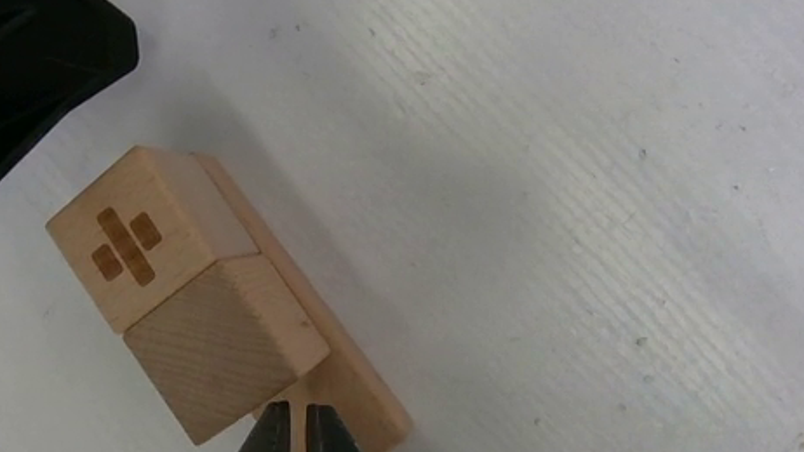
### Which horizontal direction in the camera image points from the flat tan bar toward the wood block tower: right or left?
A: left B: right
A: left

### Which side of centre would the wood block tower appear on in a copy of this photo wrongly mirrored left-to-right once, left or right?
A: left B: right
B: right

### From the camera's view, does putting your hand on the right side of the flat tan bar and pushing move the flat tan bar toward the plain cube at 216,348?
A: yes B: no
A: yes

